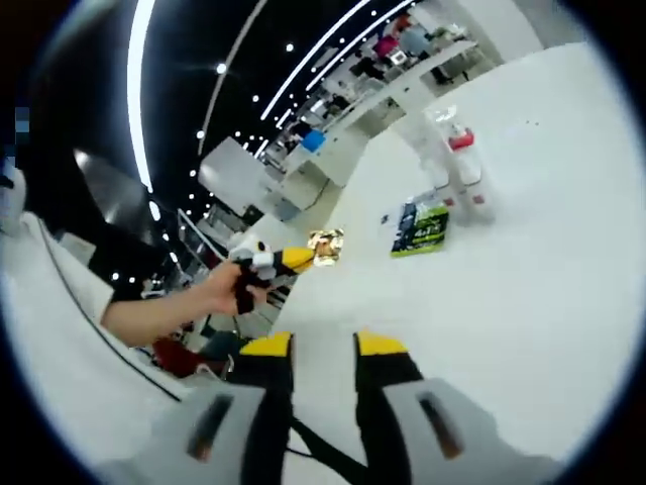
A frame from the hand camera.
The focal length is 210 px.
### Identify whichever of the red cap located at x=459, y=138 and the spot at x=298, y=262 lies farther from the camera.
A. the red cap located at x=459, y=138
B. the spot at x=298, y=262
B. the spot at x=298, y=262

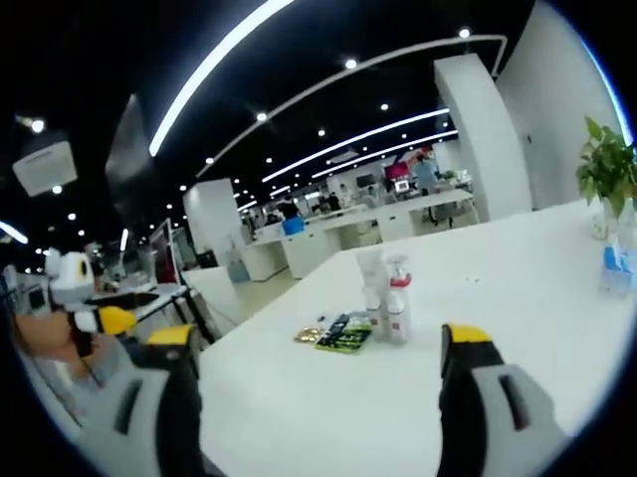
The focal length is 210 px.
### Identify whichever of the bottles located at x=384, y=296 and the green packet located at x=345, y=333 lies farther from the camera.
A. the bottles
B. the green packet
B. the green packet

